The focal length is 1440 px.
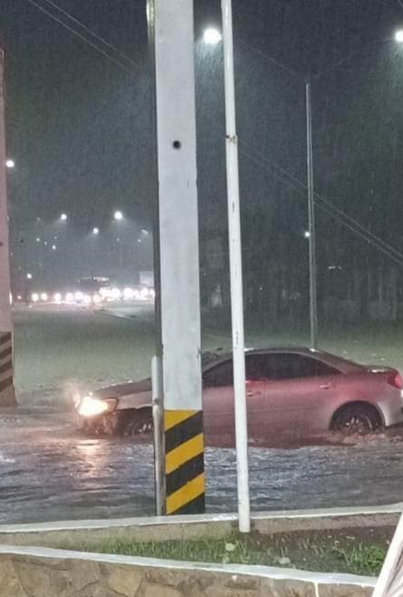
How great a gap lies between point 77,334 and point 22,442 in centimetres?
3333

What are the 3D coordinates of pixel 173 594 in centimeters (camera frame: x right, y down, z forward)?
(-14, 144, 710)

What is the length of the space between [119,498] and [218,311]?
59.7 metres

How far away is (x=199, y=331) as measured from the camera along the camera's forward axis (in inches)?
363

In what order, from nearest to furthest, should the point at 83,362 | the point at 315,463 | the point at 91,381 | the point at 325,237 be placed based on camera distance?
1. the point at 315,463
2. the point at 91,381
3. the point at 83,362
4. the point at 325,237

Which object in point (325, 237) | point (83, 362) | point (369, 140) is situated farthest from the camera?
point (325, 237)

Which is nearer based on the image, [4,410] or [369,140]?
[4,410]

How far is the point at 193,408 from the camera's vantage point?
9192mm

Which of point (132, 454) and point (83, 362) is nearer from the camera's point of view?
point (132, 454)

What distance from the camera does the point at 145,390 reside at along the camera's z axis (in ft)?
61.6

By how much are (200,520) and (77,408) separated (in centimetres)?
1101

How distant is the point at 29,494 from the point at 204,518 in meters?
6.33

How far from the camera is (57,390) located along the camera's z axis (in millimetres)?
26137

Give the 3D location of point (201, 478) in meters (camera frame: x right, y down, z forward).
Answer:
(0.00, 1.13, 9.13)

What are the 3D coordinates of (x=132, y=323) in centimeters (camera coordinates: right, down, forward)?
(-305, 109, 6349)

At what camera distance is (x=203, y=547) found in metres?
7.78

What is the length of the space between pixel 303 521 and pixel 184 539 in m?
0.73

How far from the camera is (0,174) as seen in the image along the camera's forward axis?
23.5 meters

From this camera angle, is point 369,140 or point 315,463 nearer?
point 315,463

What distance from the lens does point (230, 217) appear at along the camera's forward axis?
7.87 m

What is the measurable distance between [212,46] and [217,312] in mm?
32890

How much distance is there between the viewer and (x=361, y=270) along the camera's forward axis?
66833 millimetres

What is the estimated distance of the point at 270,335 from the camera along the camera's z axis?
45753 millimetres
